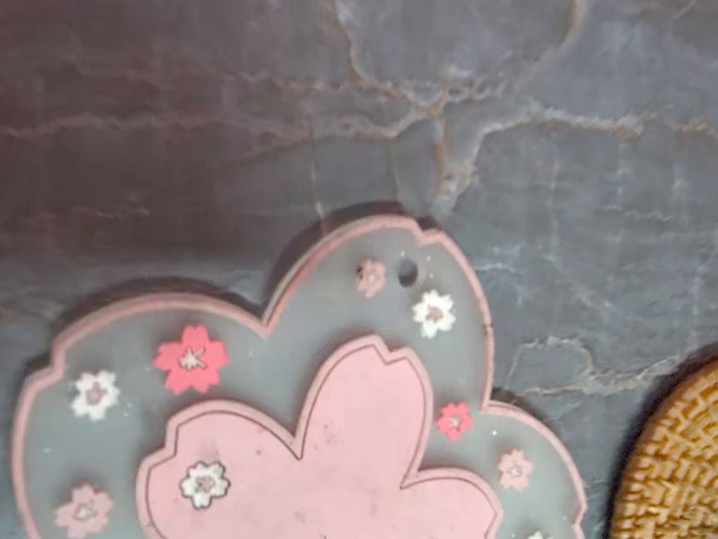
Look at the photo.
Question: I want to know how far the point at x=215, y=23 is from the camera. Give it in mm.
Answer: 127 mm

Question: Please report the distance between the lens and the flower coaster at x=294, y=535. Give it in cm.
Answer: 14.2 cm

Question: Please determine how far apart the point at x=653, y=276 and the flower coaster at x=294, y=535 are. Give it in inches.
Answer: 5.2 in

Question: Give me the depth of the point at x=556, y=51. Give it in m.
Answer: 0.176 m

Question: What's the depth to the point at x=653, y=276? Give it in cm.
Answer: 20.0 cm

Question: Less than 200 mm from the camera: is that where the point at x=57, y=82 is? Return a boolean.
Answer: true

